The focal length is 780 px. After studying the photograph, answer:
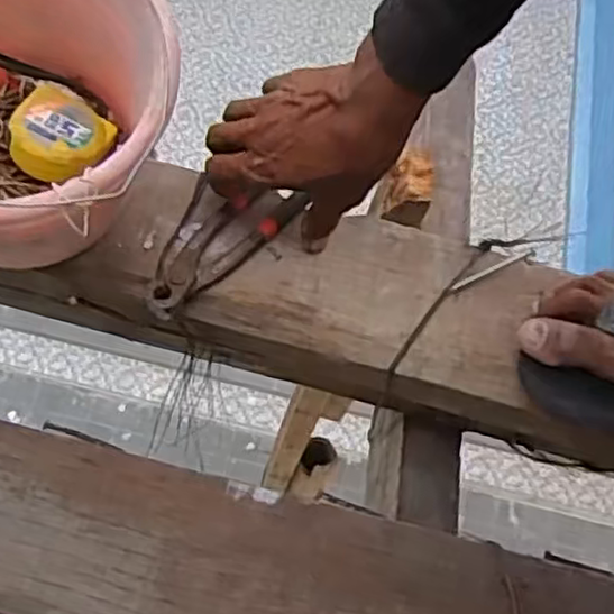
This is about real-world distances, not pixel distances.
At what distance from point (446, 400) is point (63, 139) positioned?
324 millimetres

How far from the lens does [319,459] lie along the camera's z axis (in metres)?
1.284

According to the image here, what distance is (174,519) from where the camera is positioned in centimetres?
49.4

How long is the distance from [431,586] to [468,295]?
0.199 m

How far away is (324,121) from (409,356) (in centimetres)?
17.5

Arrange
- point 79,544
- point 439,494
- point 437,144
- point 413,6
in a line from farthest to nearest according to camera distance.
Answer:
1. point 437,144
2. point 439,494
3. point 79,544
4. point 413,6

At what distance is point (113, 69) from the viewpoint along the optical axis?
21.31 inches

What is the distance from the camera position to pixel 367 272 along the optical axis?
57.1cm

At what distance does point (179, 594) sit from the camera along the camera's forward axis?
1.557 ft

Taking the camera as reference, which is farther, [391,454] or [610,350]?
[391,454]

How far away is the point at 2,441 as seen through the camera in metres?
0.500

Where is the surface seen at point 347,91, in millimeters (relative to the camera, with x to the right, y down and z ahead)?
(24, -130, 472)

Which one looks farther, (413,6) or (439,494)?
(439,494)

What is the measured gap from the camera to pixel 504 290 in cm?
57.2

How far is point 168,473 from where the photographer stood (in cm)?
50.8

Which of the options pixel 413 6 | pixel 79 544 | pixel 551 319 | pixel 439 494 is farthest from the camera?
pixel 439 494

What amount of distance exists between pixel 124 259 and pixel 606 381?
333 mm

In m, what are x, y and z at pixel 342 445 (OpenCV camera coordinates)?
(0.055, 0.216, 1.239)

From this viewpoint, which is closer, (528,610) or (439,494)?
(528,610)

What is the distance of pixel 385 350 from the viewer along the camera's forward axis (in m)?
0.551

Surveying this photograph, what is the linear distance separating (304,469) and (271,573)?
82.2 centimetres

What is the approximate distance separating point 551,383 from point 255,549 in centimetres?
21.6

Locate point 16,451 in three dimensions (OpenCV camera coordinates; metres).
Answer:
(-0.190, 0.095, 0.499)
